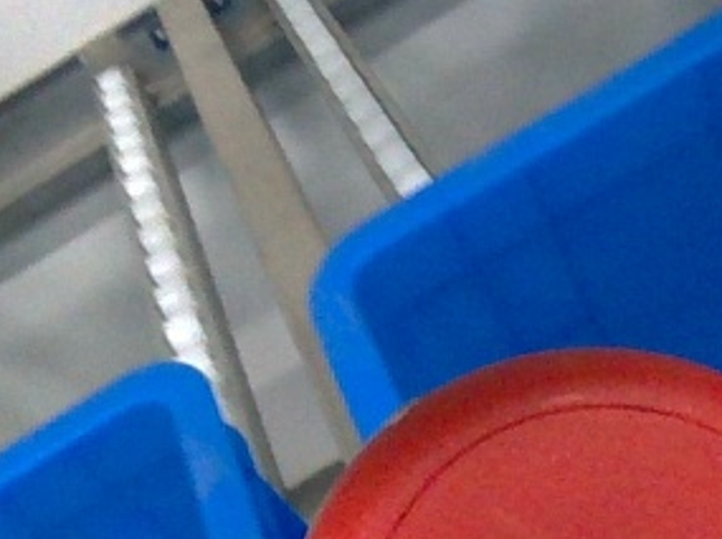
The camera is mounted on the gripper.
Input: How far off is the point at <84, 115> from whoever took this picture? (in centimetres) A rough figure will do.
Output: around 96 cm
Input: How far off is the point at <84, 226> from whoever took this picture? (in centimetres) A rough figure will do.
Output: around 99 cm
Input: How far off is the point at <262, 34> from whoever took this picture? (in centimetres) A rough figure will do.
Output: around 92 cm
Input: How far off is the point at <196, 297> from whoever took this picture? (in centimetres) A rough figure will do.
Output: around 69 cm
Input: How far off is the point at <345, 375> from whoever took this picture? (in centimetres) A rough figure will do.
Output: around 28 cm
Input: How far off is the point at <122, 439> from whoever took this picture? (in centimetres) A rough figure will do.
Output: around 32 cm
